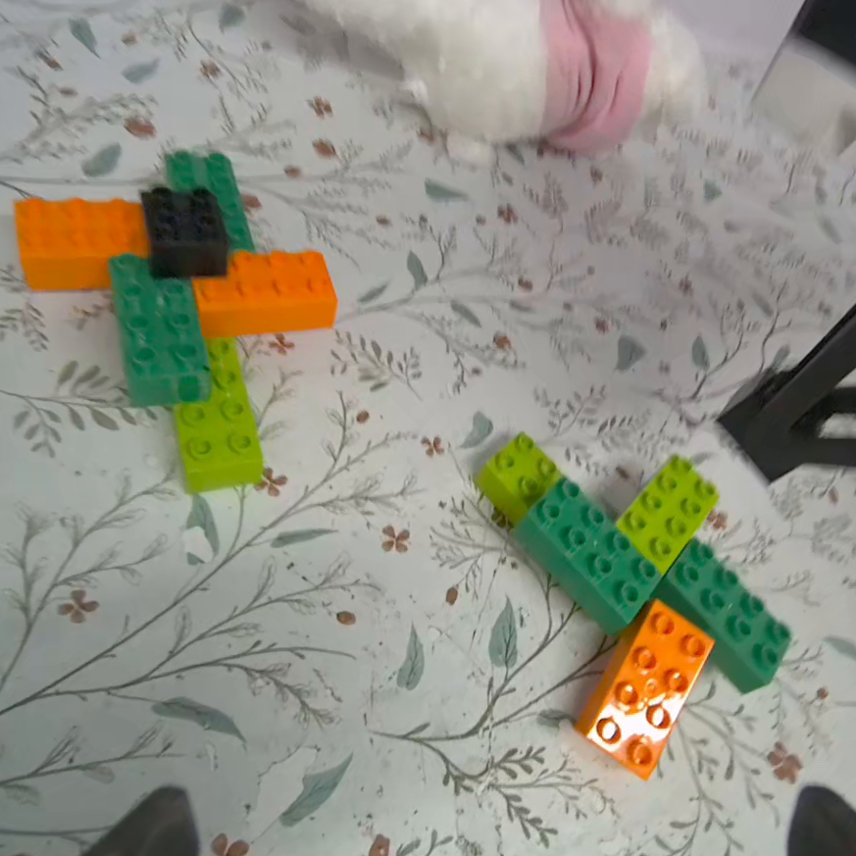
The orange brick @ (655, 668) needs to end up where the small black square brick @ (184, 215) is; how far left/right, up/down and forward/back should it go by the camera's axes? left by 0.206 m, then up by 0.186 m, then forward by 0.005 m
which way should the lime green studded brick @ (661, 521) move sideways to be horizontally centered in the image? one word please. left
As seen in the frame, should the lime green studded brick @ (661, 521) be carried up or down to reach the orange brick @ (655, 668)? down
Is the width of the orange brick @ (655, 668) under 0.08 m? yes
